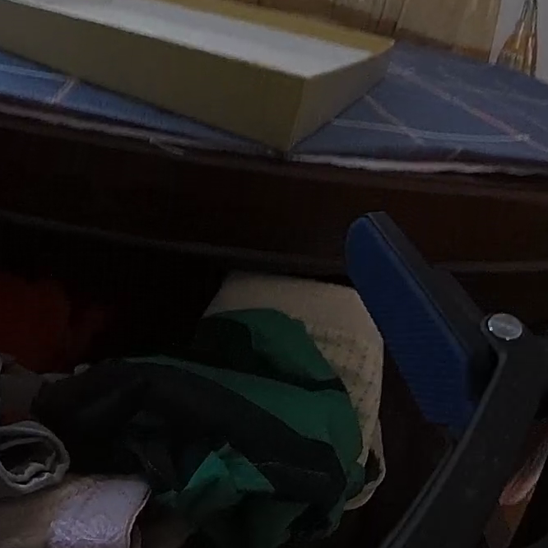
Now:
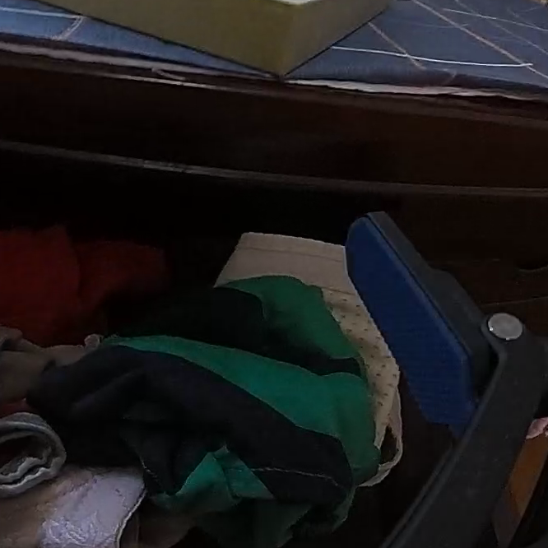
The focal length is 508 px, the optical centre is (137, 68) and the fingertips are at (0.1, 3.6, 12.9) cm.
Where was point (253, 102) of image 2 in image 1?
[252, 177]
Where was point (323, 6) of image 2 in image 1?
[329, 79]
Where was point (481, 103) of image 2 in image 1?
[484, 178]
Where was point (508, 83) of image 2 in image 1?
[509, 158]
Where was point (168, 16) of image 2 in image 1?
[166, 83]
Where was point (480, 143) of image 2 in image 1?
[481, 219]
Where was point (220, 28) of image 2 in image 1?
[221, 99]
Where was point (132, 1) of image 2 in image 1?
[127, 66]
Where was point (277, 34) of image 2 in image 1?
[284, 107]
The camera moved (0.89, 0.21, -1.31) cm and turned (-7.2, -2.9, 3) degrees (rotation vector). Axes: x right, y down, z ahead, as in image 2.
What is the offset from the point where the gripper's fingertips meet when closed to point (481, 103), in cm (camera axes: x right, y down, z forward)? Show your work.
Match in image 1: (484, 178)
Lens distortion: too large to triangulate
Depth by eye ≈ 20.3 cm
Right of the camera ≈ 16.6 cm
Down from the camera ≈ 1.7 cm
Offset = (right, down, depth) − fingertips = (16.6, 1.7, 20.3) − (0.1, 3.6, 12.9) = (16.5, -1.9, 7.4) cm
Would closing now pinch that exact spot? no
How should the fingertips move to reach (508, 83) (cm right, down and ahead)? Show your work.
Match in image 1: (509, 158)
Lens distortion: too large to triangulate
Depth by eye ≈ 21.0 cm
Right of the camera ≈ 19.1 cm
Down from the camera ≈ 0.8 cm
Offset = (right, down, depth) − fingertips = (19.1, 0.8, 21.0) − (0.1, 3.6, 12.9) = (19.0, -2.8, 8.1) cm
Would closing now pinch that exact spot? no
